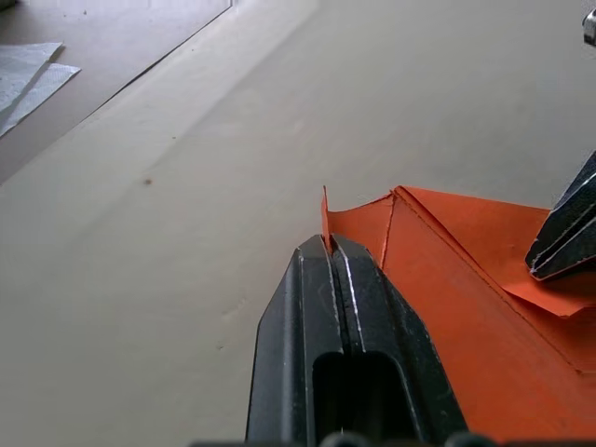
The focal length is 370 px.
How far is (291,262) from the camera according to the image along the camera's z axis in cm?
8.0

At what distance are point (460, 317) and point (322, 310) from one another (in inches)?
2.42

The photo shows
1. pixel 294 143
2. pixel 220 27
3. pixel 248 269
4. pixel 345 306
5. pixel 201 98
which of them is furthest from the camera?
pixel 220 27

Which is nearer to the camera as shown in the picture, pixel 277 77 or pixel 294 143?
pixel 294 143

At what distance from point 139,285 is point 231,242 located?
3.4 cm

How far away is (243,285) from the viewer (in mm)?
123

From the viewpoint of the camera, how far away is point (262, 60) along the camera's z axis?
0.684 feet

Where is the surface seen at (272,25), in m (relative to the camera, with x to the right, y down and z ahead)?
(-0.016, -0.122, 0.230)

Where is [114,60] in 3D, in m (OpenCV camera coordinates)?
(-0.109, -0.096, 0.218)

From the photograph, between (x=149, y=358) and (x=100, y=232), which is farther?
(x=100, y=232)

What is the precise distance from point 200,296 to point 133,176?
2.74 inches

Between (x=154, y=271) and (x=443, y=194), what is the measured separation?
0.344 ft

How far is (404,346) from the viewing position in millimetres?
61

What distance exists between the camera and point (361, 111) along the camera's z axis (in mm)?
175

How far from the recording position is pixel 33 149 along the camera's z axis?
0.574ft

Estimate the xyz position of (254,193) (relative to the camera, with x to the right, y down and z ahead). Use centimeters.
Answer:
(-1.7, -1.1, 14.8)

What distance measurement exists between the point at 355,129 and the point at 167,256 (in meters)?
0.097

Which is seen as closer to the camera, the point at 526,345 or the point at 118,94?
the point at 526,345

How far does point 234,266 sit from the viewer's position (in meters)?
0.128

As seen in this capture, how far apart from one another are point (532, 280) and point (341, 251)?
72mm

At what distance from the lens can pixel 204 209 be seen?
14.5cm

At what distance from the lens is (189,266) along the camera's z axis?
12.8cm

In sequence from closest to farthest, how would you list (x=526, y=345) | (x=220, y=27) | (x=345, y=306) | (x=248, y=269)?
(x=345, y=306) < (x=526, y=345) < (x=248, y=269) < (x=220, y=27)
